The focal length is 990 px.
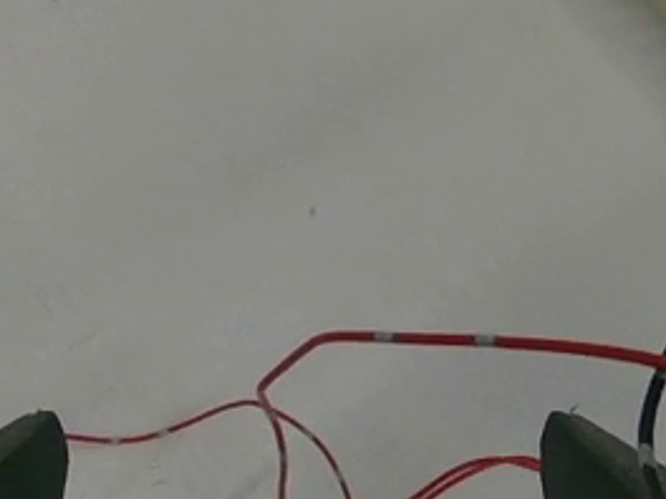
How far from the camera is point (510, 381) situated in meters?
0.313

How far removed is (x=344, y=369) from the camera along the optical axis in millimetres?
289

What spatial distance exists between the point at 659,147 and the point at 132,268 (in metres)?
0.222

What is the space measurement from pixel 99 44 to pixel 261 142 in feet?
0.186

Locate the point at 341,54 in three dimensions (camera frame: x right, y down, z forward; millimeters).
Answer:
(1, -65, 339)

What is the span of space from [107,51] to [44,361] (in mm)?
101

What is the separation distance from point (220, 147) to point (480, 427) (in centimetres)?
11.7

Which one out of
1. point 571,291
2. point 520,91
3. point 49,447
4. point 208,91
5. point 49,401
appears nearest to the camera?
point 49,447

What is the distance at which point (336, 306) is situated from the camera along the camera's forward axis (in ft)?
0.974

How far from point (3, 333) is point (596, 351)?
0.633 feet

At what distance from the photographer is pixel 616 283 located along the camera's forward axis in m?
0.351

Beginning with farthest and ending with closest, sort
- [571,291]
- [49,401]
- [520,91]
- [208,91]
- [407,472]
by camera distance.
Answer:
[520,91], [571,291], [208,91], [407,472], [49,401]

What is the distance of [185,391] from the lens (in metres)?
0.265

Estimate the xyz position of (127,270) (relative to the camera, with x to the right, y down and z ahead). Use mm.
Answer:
(-59, 7, 273)

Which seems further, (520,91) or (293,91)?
(520,91)

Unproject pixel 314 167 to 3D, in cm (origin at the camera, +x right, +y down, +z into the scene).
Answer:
(-0.8, -2.5, 31.5)

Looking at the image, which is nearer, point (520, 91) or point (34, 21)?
point (34, 21)

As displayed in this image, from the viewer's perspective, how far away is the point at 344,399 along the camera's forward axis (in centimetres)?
28.5

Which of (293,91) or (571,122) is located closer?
(293,91)

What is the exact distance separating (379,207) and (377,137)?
0.026 meters

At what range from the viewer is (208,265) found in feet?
0.932

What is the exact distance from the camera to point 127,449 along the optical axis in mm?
252

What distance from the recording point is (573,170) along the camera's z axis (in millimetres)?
365
